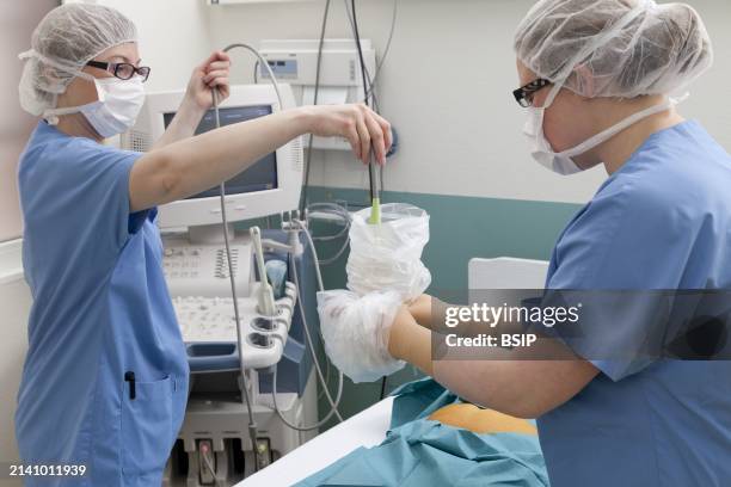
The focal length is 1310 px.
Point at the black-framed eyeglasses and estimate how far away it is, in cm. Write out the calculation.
Position in the image: (122, 69)
Endpoints: (86, 63), (148, 74)
Size in pixels = sqrt((148 - 86)**2 + (74 - 63)**2) = 63 px
Real size ~ 11.0 cm
Depth = focal length * real size / size in pixels = 1310 * 11.0 / 63 = 228.7 cm
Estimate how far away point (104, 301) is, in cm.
214.2
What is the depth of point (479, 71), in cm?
331.7
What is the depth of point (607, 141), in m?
1.936
